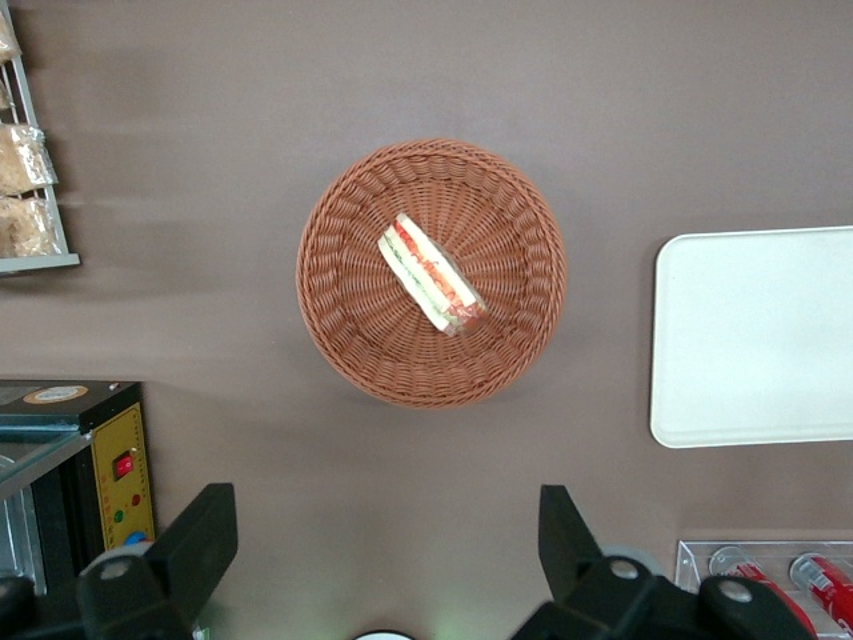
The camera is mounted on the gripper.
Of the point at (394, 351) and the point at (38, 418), the point at (38, 418) is higher.
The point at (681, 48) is 0.0 centimeters above the table.
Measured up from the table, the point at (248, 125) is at 0.0 centimeters.
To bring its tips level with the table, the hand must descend 46.6 centimeters.
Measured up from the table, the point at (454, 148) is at 5.8 centimeters.
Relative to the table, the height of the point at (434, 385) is 3.9 centimeters.
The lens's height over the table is 61.5 centimeters.
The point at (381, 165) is 5.0 centimeters above the table.
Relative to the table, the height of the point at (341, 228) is 2.7 centimeters.
